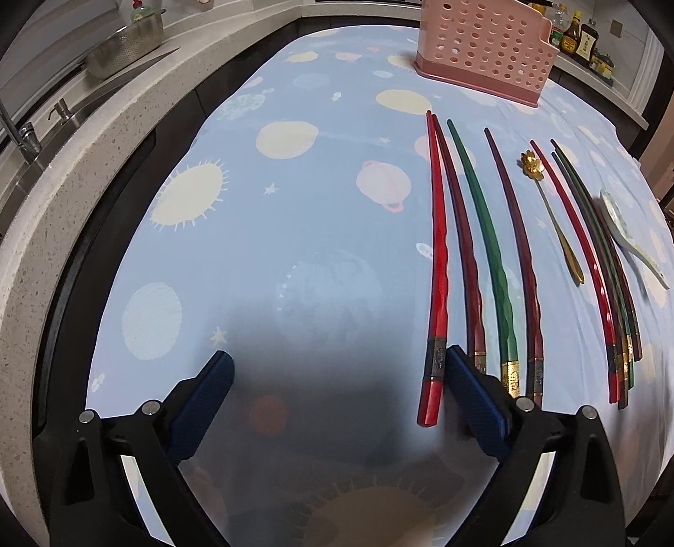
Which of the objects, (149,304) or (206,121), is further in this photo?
(206,121)

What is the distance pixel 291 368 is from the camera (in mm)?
111

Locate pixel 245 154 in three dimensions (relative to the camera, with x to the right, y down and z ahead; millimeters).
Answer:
(-68, -89, 178)

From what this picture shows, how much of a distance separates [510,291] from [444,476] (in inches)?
3.93

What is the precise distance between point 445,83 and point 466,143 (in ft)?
0.448

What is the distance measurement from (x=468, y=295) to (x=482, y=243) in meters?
0.036

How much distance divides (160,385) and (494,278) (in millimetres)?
186

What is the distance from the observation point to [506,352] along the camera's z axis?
4.23 inches

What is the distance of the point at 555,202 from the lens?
0.153 m

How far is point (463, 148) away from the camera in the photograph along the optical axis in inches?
6.87

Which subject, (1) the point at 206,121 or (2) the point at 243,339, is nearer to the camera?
(2) the point at 243,339

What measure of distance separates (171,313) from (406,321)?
0.123 m

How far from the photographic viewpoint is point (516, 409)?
0.062 meters

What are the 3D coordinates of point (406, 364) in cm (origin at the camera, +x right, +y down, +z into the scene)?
(3.1, 4.0, 11.0)

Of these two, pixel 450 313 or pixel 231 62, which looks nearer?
pixel 450 313

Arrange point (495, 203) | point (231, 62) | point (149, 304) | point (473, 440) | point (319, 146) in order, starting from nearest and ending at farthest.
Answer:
point (473, 440) → point (149, 304) → point (495, 203) → point (319, 146) → point (231, 62)

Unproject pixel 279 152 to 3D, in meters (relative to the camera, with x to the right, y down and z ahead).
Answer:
(-0.042, -0.088, 0.176)

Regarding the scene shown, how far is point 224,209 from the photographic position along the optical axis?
15.5cm

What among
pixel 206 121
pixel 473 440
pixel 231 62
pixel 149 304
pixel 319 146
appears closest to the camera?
pixel 473 440

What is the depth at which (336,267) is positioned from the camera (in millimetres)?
133

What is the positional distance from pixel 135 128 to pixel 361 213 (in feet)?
0.718

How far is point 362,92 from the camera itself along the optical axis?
0.216 metres

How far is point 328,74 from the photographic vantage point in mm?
240
